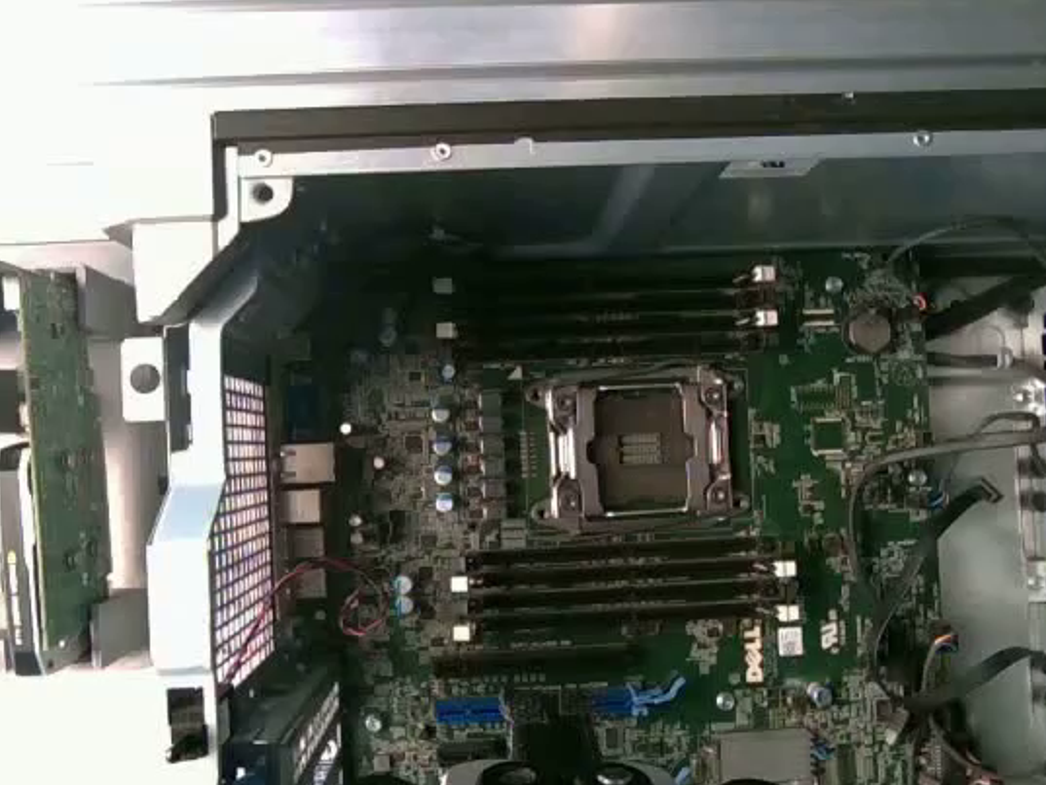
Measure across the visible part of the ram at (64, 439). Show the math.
Actual size ≈ 16.4 cm
Endpoints: (54, 272), (78, 659)
Size in the image = √((78 − 54)² + (659 − 272)²) = 388 px
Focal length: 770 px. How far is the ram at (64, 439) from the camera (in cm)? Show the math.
Depth = focal length × actual size / size in the image = 770 × 16.4 / 388 = 32.5 cm
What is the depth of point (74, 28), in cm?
38.4
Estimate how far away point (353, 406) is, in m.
0.359
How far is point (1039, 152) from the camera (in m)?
0.245
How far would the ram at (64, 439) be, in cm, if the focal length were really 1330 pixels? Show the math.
Depth = focal length × actual size / size in the image = 1330 × 16.4 / 388 = 56.2 cm
